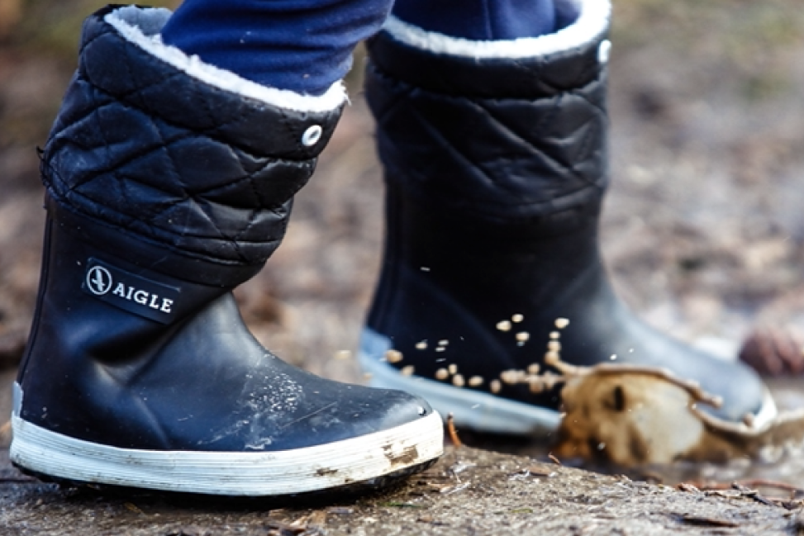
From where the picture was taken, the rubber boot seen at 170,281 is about 63 cm away.
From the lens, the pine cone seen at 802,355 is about 89 cm away.
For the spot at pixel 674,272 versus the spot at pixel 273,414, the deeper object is the spot at pixel 674,272.
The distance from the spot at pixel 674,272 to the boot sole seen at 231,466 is 49 cm.
